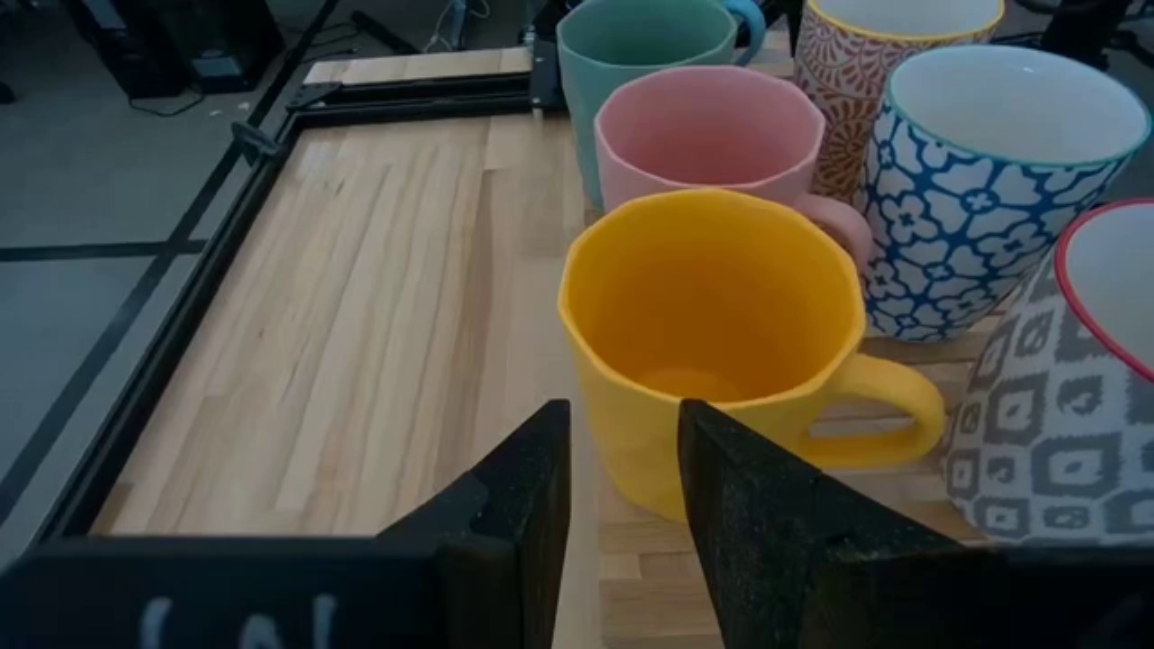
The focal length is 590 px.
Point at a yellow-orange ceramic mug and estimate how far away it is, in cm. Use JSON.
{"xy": [711, 298], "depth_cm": 22.2}
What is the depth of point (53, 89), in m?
3.381
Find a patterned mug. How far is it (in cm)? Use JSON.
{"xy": [1048, 466], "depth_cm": 16.8}
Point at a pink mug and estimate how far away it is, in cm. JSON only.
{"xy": [704, 125], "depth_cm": 26.0}
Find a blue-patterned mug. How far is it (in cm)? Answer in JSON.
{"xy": [1007, 136], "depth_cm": 22.8}
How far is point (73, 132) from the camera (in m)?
3.033
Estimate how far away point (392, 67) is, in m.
0.879
